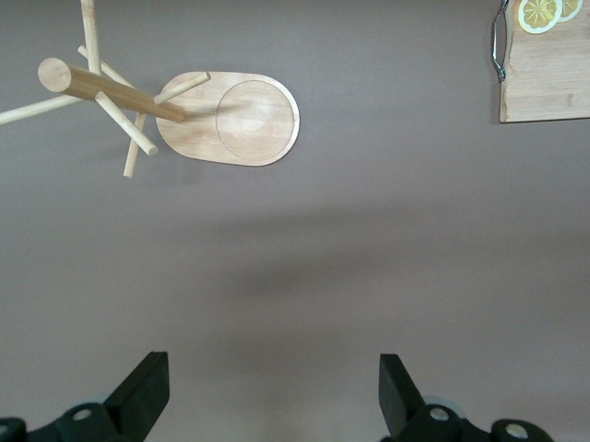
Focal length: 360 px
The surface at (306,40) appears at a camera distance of 21 inches.
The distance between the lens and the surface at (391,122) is 22 inches.
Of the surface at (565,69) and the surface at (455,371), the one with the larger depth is the surface at (455,371).
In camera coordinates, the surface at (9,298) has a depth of 24 inches.
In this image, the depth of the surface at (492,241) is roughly 23 inches.
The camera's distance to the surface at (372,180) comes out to 22 inches.
